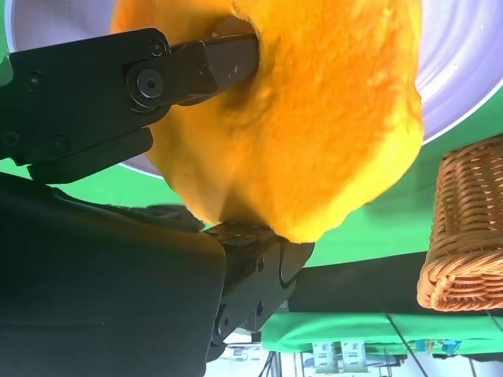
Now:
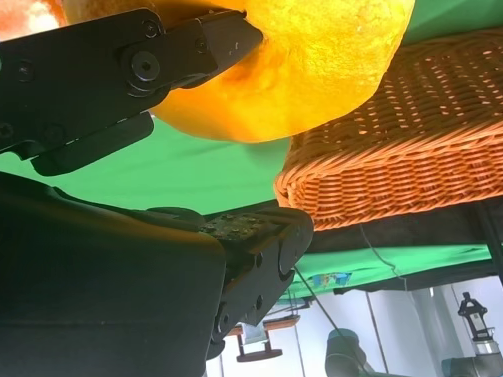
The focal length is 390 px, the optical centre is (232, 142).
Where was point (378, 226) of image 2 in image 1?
hidden
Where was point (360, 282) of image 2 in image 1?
[471, 351]
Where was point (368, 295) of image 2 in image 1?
[472, 361]
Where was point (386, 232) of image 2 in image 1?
out of view
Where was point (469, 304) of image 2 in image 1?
out of view
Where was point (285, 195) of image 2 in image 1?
[434, 283]
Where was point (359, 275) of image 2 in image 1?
[471, 344]
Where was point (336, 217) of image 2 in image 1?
[474, 297]
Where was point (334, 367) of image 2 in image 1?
out of view
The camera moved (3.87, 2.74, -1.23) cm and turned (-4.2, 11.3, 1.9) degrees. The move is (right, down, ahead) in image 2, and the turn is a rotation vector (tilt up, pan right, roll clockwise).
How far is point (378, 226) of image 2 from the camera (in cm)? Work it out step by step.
In image 1: hidden, so can't triangulate
Depth by eye ~ 81.3 cm
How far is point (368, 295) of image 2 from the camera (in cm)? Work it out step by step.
In image 1: (472, 361)
Lens distortion: small
Corrected for the turn = (472, 361) rotated by (4.2, -11.3, -1.9) degrees = (376, 301)
Shift in x = 376 - 368 = 8 px, too small to triangulate
Depth by eye ~ 179.1 cm
